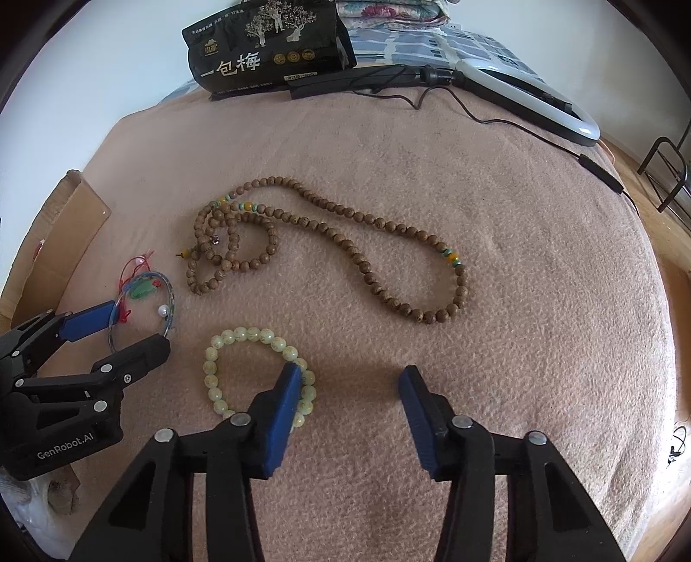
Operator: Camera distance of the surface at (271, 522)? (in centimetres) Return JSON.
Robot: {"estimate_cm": 9.6}
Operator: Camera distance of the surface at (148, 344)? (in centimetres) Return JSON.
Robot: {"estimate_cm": 11.4}
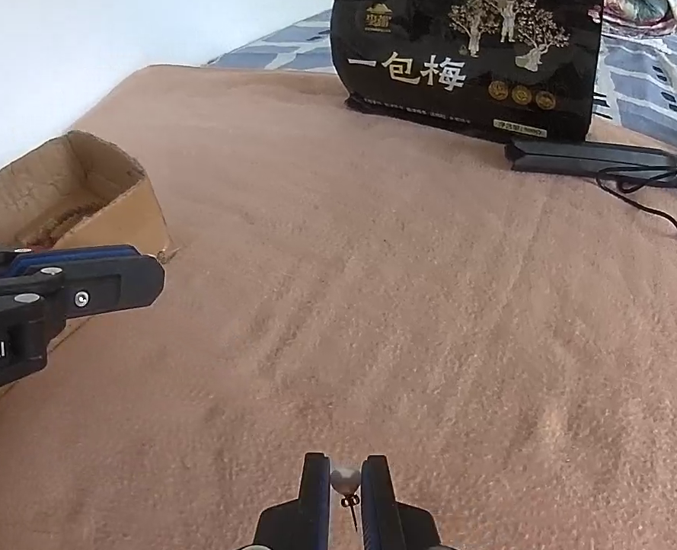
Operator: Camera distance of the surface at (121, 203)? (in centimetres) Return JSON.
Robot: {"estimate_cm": 24.7}
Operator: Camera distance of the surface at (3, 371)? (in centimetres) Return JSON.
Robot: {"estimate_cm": 8.8}
